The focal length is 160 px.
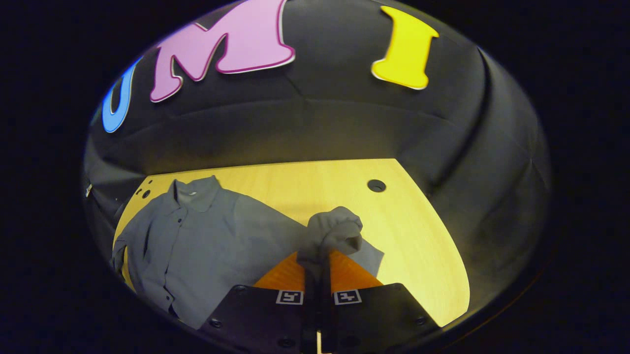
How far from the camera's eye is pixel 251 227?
306mm

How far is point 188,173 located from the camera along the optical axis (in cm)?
46.6

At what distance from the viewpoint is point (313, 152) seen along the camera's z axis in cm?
49.0

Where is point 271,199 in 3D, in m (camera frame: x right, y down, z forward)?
(-0.115, 0.054, 0.393)

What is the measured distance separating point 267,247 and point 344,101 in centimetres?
40.5

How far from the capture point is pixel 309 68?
0.250m

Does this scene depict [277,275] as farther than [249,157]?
No

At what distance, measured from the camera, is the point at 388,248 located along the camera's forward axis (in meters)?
0.278

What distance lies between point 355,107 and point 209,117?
0.371 meters

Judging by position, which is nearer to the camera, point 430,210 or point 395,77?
point 395,77

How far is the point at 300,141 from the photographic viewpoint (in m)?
0.438

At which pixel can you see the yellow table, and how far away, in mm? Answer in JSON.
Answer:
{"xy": [305, 182], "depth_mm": 448}

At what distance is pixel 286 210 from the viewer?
367 millimetres

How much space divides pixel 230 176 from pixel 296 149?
23.8 centimetres

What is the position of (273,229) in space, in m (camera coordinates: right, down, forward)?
(-0.088, 0.114, 0.304)

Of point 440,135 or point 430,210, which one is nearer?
point 430,210

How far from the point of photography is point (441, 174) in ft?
1.710

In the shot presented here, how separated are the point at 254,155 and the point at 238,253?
0.330 metres
